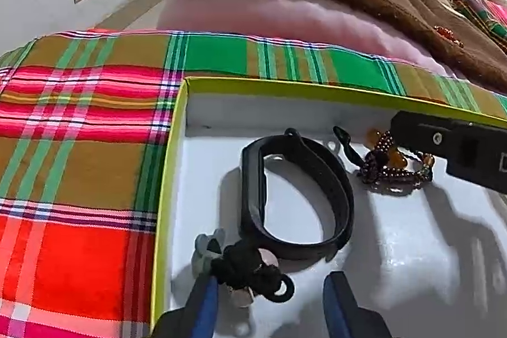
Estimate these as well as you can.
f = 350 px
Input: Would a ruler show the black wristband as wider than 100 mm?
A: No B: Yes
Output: A
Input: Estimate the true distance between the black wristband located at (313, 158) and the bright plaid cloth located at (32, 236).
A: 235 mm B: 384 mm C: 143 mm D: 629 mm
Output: C
